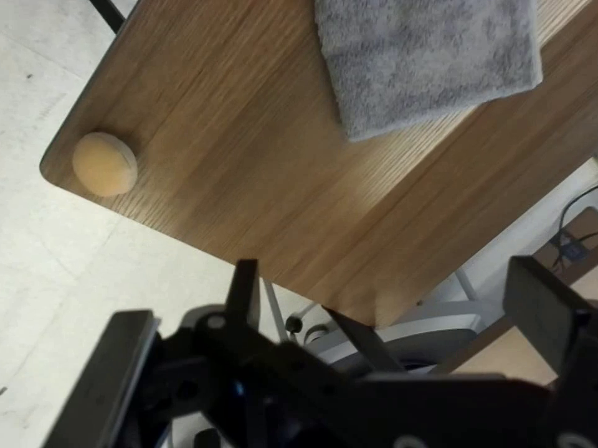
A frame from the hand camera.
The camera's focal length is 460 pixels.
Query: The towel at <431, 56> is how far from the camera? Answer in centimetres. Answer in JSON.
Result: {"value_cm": 36.8}
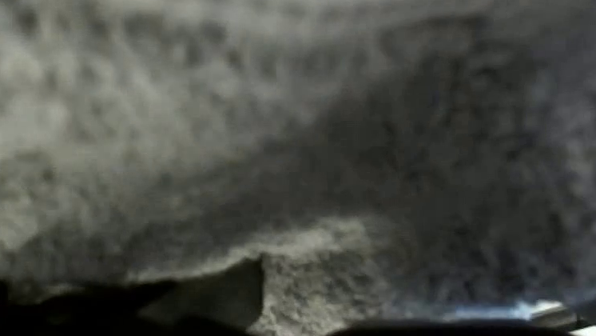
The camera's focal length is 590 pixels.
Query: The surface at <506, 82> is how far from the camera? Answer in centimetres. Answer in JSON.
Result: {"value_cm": 10.8}
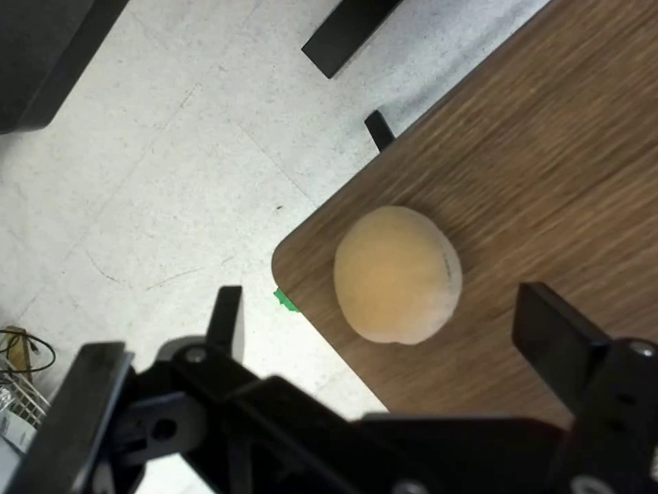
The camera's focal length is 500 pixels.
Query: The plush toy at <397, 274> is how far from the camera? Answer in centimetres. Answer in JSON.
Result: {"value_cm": 18.0}
